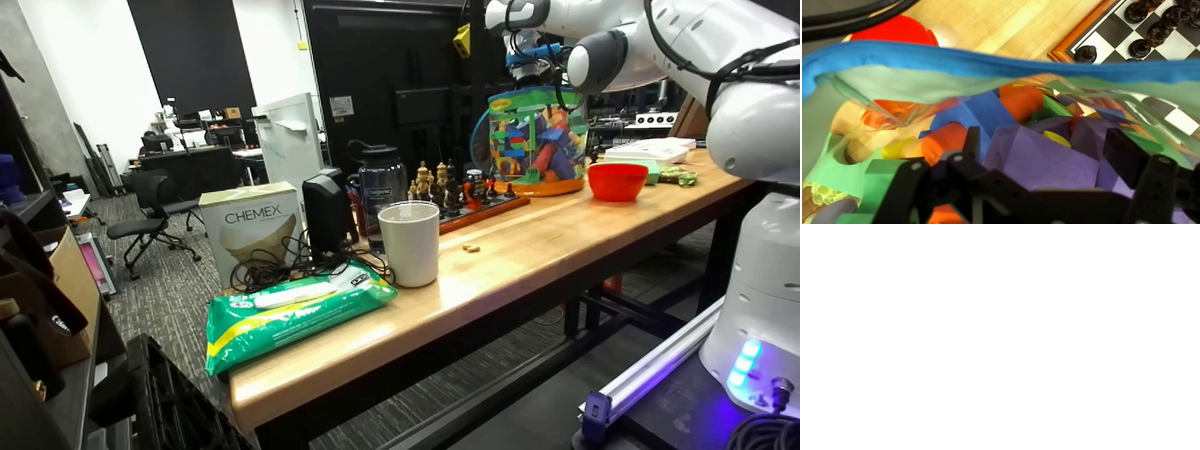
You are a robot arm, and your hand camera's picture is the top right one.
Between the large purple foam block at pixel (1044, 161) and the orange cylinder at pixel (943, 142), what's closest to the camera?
The large purple foam block sits closer.
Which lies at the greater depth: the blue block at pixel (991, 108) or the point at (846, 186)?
The point at (846, 186) is deeper.
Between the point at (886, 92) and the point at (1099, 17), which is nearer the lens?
I'd say the point at (886, 92).
